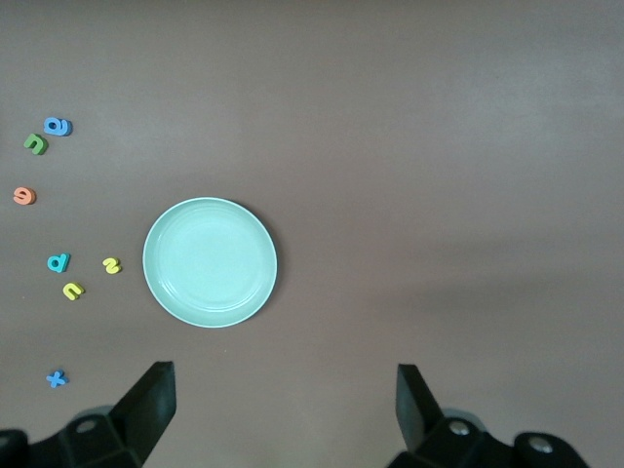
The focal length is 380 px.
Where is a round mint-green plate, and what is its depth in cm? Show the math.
Pixel: (209, 251)
Edges: (143, 262), (276, 262)
Size in pixels = 276 − 143 = 133 px
Actual size ≈ 19.8 cm
Depth = focal length × actual size / size in pixels = 380 × 19.8 / 133 = 56.6 cm
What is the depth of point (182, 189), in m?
0.565
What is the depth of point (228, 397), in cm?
62.4
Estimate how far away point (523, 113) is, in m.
0.548
